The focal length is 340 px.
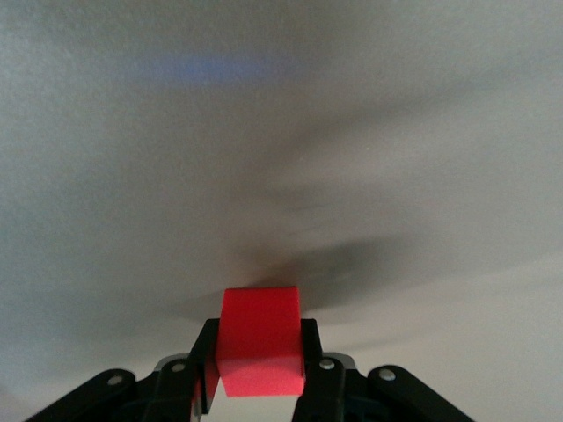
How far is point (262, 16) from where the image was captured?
9.5 centimetres

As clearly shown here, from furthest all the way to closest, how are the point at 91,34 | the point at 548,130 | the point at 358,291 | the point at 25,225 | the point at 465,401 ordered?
the point at 465,401 → the point at 358,291 → the point at 25,225 → the point at 548,130 → the point at 91,34

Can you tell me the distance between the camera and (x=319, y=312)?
0.18m

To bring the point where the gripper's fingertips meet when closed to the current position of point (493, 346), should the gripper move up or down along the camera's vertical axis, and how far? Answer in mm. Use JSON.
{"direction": "down", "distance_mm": 22}

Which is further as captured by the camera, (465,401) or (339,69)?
(465,401)

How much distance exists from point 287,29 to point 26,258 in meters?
0.15

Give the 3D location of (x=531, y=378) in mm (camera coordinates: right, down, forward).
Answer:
(170, 114, 231)

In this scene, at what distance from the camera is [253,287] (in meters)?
0.17

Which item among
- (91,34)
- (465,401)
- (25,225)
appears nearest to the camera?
(91,34)

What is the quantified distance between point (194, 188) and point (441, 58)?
94 millimetres

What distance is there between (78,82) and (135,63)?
2.0cm

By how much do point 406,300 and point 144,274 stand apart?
0.13 meters

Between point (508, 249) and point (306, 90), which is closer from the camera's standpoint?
point (306, 90)

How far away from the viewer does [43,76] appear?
0.339 feet

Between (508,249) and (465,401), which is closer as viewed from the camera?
(508,249)

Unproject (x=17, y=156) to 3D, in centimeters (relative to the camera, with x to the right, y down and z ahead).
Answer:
(-9.5, -2.0, 12.0)

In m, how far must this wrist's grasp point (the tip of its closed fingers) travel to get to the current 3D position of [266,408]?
0.12

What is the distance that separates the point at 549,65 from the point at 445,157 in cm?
3.9

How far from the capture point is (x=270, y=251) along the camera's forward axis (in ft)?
0.50

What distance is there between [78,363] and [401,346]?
0.20 m

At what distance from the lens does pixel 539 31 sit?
9.9 cm

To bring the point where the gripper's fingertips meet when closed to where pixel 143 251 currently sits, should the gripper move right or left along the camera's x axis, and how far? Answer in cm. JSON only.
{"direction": "left", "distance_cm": 5.1}

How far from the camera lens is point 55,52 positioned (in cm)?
9.9

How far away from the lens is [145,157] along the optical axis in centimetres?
12.2

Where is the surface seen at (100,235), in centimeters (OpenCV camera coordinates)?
(-7.8, 1.0, 14.4)

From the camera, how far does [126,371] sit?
0.372 feet

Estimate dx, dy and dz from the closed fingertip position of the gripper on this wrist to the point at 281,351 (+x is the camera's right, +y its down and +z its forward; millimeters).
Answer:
(10, -2, -24)
